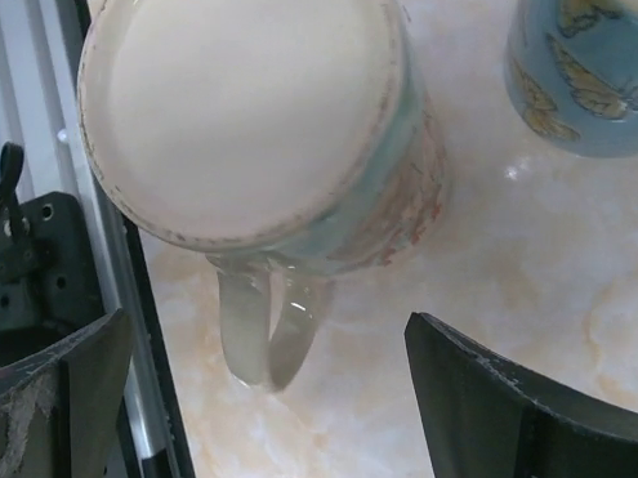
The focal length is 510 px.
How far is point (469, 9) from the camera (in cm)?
22.0
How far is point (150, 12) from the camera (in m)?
0.110
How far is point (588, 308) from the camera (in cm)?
20.4
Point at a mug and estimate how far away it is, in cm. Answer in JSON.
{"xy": [263, 134], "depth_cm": 10.1}
